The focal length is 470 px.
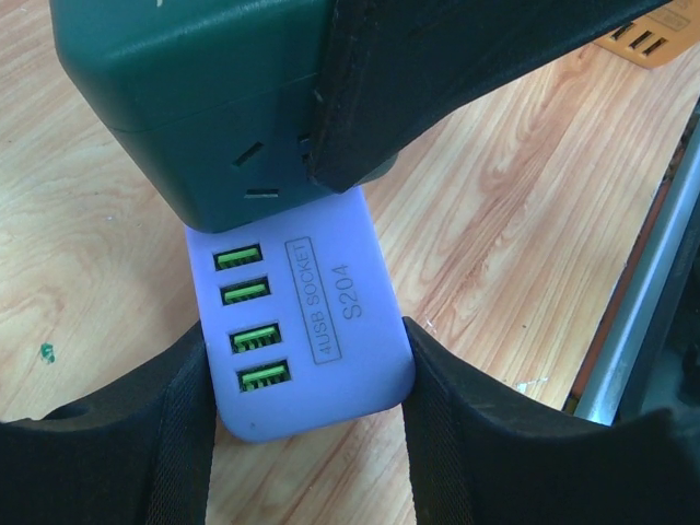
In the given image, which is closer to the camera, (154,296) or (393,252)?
(154,296)

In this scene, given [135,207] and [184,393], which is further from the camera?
[135,207]

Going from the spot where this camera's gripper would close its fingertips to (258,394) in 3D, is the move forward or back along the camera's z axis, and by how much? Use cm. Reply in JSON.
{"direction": "back", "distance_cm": 4.0}

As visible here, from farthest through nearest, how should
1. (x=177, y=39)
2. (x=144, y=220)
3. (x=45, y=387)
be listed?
(x=144, y=220), (x=45, y=387), (x=177, y=39)

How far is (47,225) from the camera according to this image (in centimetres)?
14.1

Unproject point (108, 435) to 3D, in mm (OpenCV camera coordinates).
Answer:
(-31, 22, 59)

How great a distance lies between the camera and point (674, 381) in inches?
8.12

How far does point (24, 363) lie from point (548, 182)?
8.65 inches

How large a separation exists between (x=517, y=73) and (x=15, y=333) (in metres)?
0.14

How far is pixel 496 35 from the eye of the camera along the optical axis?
2.92 inches

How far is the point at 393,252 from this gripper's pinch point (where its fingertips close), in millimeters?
50

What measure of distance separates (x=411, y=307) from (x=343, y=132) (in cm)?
10.7

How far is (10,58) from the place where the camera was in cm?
15.2

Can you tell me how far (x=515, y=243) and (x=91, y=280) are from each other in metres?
0.17

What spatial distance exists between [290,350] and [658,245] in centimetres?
21.1

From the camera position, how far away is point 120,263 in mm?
146

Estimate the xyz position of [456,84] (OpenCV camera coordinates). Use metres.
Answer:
(0.018, -0.030, 0.082)

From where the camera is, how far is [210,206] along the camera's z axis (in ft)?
0.34

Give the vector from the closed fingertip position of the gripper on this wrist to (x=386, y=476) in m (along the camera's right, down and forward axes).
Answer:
(0.023, 0.051, 0.007)

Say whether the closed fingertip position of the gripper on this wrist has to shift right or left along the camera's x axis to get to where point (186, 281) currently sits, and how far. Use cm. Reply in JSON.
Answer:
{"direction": "left", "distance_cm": 4.3}

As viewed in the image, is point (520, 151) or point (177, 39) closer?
point (177, 39)

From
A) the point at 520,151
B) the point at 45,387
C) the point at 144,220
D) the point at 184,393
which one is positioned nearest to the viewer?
the point at 184,393

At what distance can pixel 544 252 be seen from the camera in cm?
21.1

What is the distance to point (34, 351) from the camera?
0.424 ft

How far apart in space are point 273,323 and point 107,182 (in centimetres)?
8.4

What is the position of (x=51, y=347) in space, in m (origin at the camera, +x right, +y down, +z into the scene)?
(-0.087, 0.025, 0.131)

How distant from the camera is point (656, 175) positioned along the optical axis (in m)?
0.26
